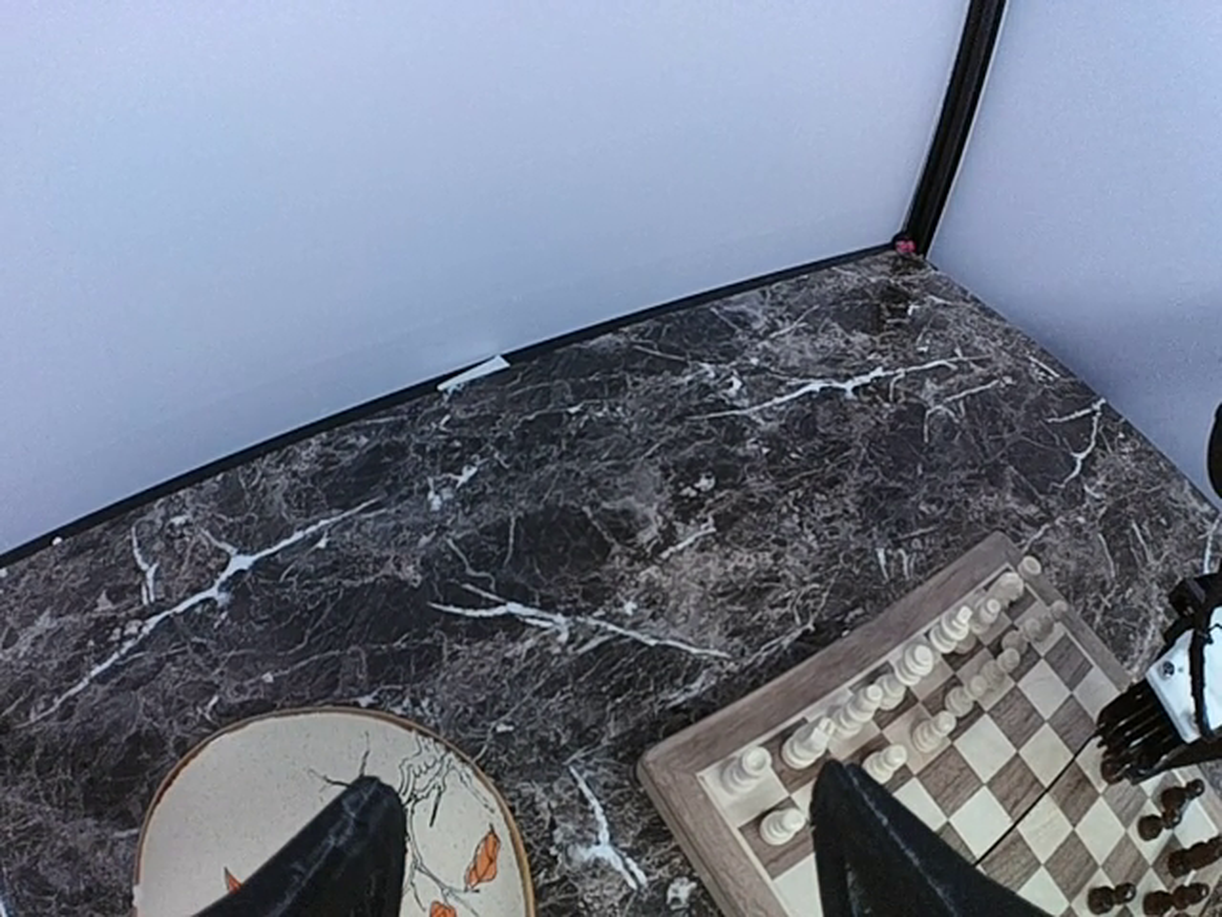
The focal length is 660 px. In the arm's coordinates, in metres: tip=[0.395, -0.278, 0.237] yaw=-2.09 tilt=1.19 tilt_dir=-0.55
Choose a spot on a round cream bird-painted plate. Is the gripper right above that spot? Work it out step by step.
Round cream bird-painted plate: at (264, 774)
Going straight down, the gripper lands at: (573, 915)
Offset right in the picture ≈ -0.155 m
Offset up in the picture ≈ 0.053 m
Picture right, in the arm's axes = (cos(yaw), sin(yaw)) = (cos(-2.09), sin(-2.09)) = (-0.496, -0.868)
Picture up, in the arm's axes = (-sin(yaw), cos(yaw)) = (0.868, -0.496)
Move = offset right × picture right + offset up × picture up = -0.155 × (-0.496, -0.868) + 0.053 × (0.868, -0.496) = (0.123, 0.108) m
New position = tip + move = (0.395, -0.278) + (0.123, 0.108) = (0.518, -0.170) m
Distance to move = √(0.123² + 0.108²) = 0.164 m
Lined up (within 0.02 m)? 0.164 ≥ 0.02, so no
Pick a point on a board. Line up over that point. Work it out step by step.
Board: at (1012, 791)
Going straight down, the gripper lands at: (573, 915)
Offset right in the picture ≈ 0.227 m
Offset up in the picture ≈ 0.033 m
Picture right, in the arm's axes = (cos(yaw), sin(yaw)) = (cos(-2.09), sin(-2.09)) = (-0.496, -0.868)
Picture up, in the arm's axes = (-sin(yaw), cos(yaw)) = (0.868, -0.496)
Move = offset right × picture right + offset up × picture up = 0.227 × (-0.496, -0.868) + 0.033 × (0.868, -0.496) = (-0.084, -0.213) m
New position = tip + move = (0.395, -0.278) + (-0.084, -0.213) = (0.311, -0.491) m
Distance to move = √((-0.084)² + (-0.213)²) = 0.229 m
Lined up before moving (within 0.02 m)? 0.229 ≥ 0.02, so no
